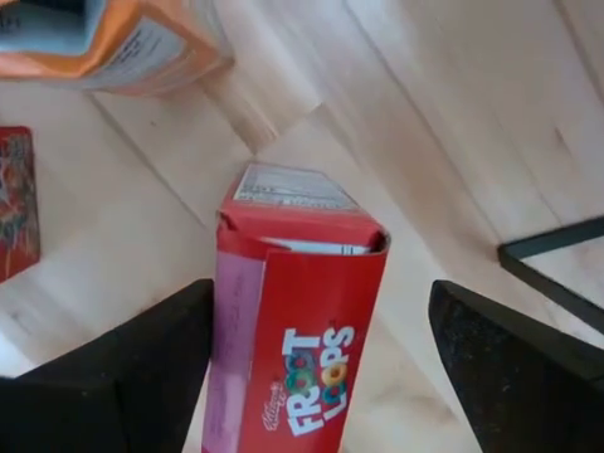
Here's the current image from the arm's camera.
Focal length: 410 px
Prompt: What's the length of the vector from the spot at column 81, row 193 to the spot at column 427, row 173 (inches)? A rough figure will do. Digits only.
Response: 7

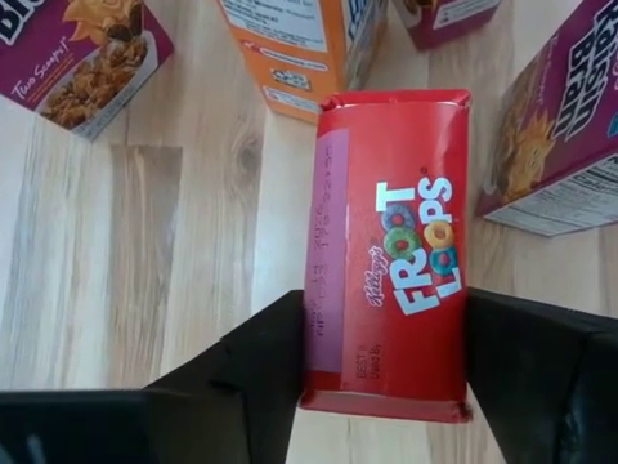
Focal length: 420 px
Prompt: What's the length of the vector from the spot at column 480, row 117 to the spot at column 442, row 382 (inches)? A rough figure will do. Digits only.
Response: 7

